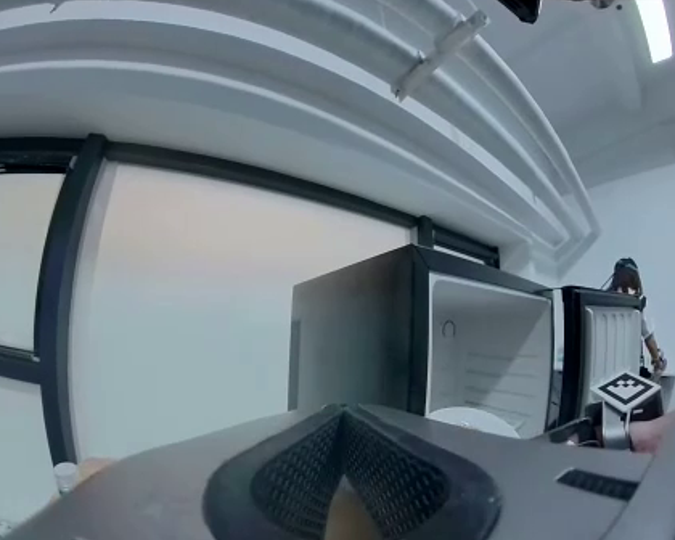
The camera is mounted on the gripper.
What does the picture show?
A wide-angle, wrist-level view shows a small dark fridge with its door open, in front of large windows in a white room.
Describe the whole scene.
A small dark fridge with a white interior stands open near large, dark-framed windows, with a round white object in front of or inside it. White pipes or ledges curve along the upper wall, and a bright light is on the ceiling. At the right, a person is partly visible behind the door, near a black-and-white square marker.
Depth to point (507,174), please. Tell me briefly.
Depth: 129.7 cm.
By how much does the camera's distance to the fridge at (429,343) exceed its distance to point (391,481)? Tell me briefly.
The gap is 13.4 cm.
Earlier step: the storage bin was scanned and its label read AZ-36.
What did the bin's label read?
AZ-36
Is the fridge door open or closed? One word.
Open
